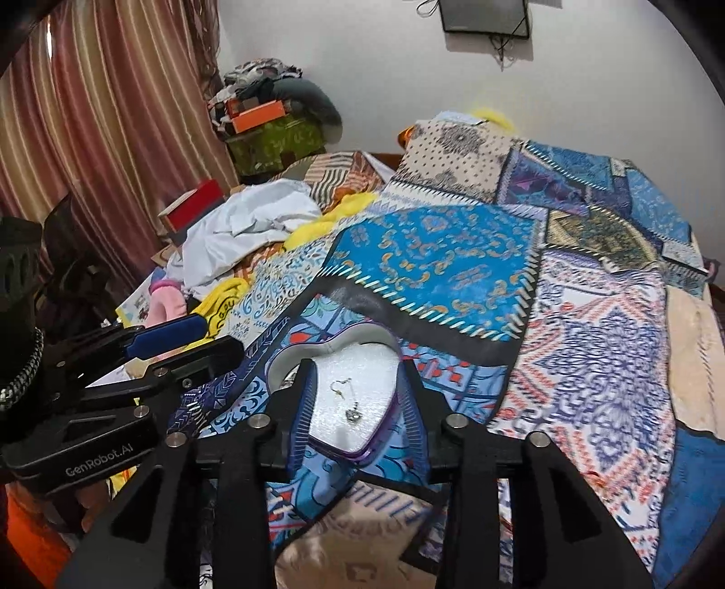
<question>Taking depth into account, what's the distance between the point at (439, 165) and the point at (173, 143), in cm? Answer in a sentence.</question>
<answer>Measured in 3D, the distance from the point at (439, 165) to the point at (173, 143) is 159.8 cm.</answer>
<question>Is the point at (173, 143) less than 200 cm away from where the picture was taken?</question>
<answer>Yes.</answer>
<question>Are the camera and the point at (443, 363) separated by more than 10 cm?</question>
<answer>Yes.</answer>
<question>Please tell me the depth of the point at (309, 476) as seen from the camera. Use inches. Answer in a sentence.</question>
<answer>The z-distance from the camera to the point at (309, 476) is 6.4 in.</answer>
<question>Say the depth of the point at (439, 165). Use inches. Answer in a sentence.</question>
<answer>The z-distance from the camera to the point at (439, 165) is 20.1 in.</answer>
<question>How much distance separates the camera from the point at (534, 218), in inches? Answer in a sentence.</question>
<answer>Measured from the camera, the point at (534, 218) is 13.6 in away.</answer>
